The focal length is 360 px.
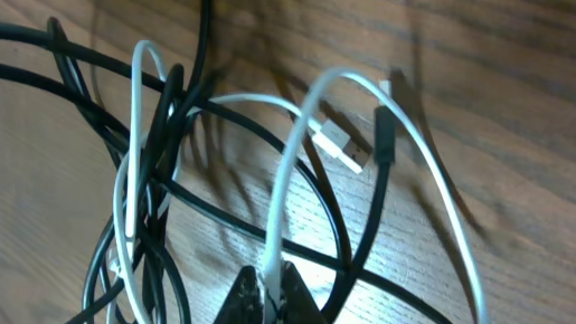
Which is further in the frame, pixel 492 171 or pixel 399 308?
pixel 399 308

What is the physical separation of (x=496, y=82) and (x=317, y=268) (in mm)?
116

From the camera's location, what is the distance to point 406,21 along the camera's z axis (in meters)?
0.15

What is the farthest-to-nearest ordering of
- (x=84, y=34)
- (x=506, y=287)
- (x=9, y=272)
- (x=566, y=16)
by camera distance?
(x=9, y=272) > (x=84, y=34) > (x=506, y=287) > (x=566, y=16)

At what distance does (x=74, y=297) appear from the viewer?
10.28 inches

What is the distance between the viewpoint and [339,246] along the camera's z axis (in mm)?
174

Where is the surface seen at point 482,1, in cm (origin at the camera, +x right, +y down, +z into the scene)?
(7.4, -6.2, 14.5)

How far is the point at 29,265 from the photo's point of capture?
274 mm

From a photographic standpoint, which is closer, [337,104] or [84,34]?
[337,104]

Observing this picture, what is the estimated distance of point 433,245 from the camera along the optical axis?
0.17 metres

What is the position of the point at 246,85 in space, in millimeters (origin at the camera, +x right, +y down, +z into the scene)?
(-21, -39, 184)

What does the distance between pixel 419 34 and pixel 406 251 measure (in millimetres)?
96

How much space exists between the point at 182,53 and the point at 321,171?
0.322 feet

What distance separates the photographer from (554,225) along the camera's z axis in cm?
15.0

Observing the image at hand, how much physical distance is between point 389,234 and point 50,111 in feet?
0.75

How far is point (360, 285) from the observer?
181 mm

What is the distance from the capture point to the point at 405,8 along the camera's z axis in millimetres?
154

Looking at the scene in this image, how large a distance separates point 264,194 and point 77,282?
0.17m

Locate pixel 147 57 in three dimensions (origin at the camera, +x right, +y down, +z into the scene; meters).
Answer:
(-0.080, -0.059, 0.201)

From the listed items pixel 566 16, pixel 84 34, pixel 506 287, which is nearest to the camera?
pixel 566 16

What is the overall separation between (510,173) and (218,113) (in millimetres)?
132

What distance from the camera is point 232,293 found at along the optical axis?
0.250ft
